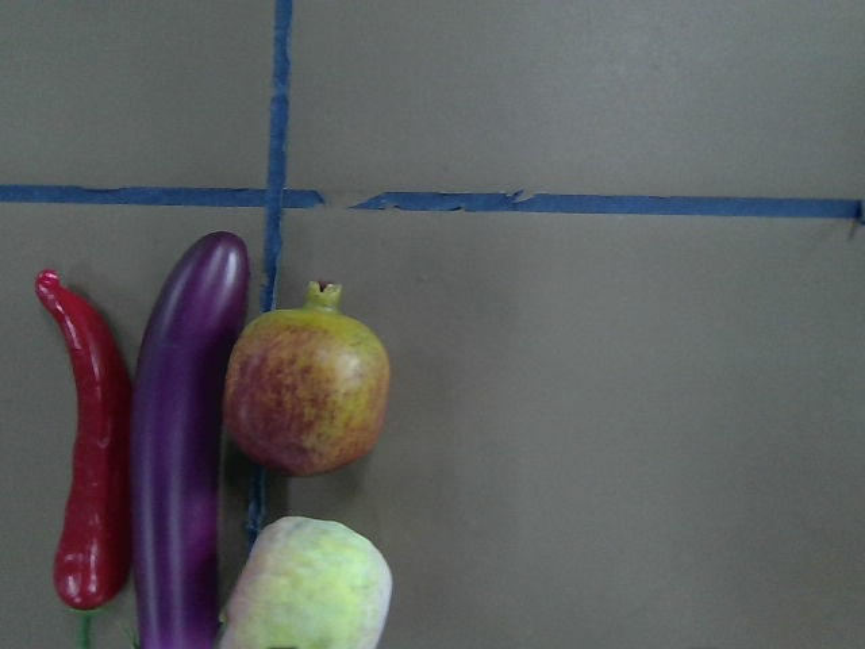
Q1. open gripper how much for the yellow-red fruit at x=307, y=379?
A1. 7.5 cm

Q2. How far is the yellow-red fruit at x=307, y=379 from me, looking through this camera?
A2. 25.5 cm

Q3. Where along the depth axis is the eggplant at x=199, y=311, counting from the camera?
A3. 29.8 cm

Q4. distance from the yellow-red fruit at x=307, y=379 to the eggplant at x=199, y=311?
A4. 7.9 cm

